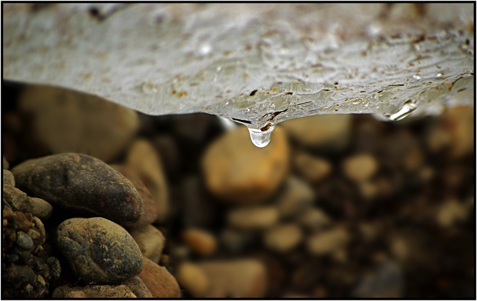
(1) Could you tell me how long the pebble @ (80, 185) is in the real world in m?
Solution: 0.033 metres
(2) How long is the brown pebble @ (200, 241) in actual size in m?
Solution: 0.015 metres
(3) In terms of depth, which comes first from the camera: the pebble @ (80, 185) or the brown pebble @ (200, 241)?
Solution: The pebble
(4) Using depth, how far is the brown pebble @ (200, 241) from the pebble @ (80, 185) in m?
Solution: 0.070 metres
